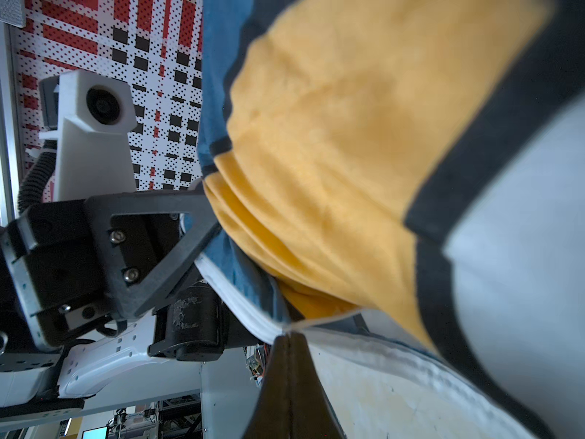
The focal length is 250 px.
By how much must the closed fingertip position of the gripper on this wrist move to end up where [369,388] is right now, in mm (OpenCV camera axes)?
(65, 79, 109)

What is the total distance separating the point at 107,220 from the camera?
0.435 ft

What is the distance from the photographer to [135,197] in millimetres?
131

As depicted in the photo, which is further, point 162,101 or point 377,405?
point 162,101

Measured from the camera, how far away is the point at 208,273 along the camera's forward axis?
5.23 inches

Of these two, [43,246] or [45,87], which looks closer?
[43,246]

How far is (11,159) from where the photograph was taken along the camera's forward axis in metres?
0.391

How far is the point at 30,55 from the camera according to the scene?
371mm

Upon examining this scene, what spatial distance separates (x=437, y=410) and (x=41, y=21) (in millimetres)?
647

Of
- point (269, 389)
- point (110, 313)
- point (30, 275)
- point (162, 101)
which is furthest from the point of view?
point (162, 101)

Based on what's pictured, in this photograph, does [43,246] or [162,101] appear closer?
[43,246]

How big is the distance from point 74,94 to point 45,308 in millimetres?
112

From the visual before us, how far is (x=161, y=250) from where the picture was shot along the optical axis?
15.2cm

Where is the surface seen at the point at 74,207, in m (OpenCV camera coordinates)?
(-0.122, -0.006, 0.132)

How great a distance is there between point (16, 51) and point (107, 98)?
40.5cm

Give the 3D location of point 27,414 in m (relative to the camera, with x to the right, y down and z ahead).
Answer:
(-0.359, 0.246, 0.322)

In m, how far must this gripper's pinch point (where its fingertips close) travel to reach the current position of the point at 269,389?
0.029

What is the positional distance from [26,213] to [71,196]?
3.1cm

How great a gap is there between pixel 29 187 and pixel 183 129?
1.265ft

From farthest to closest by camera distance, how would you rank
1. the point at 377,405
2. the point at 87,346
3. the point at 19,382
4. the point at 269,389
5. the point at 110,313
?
the point at 87,346 → the point at 19,382 → the point at 377,405 → the point at 110,313 → the point at 269,389

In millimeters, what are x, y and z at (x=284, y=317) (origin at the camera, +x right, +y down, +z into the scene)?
(-4, 39, 106)

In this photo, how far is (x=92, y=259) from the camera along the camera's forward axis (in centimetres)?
13.8

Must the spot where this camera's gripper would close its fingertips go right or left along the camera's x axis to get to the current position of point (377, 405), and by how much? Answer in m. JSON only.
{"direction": "right", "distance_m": 0.069}

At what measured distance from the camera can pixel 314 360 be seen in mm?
273

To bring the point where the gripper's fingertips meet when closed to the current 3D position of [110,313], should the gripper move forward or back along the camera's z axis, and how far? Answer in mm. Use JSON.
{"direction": "forward", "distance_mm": 45}

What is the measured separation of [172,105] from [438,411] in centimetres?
55.1

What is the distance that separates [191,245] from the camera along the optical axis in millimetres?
128
